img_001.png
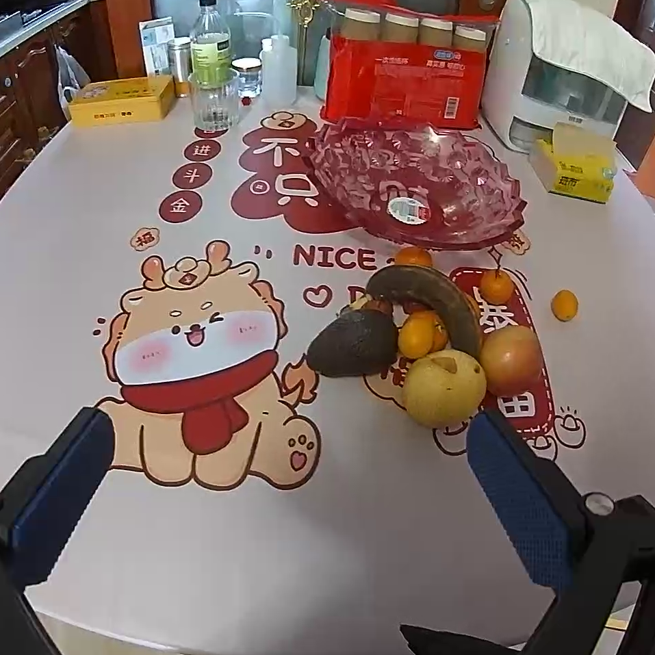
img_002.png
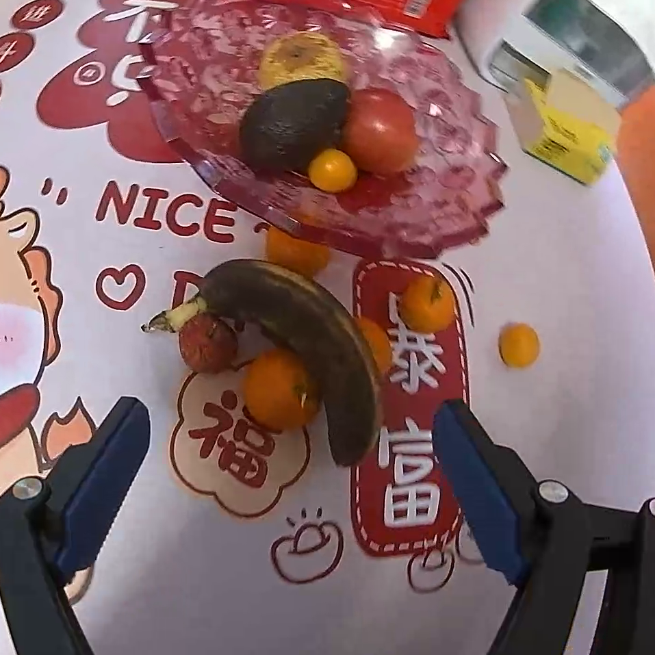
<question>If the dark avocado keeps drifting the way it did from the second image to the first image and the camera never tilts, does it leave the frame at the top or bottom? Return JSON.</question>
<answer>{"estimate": "bottom"}</answer>
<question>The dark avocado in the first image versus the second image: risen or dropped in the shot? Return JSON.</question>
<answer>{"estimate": "dropped"}</answer>
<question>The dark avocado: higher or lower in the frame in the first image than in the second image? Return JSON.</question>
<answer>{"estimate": "lower"}</answer>
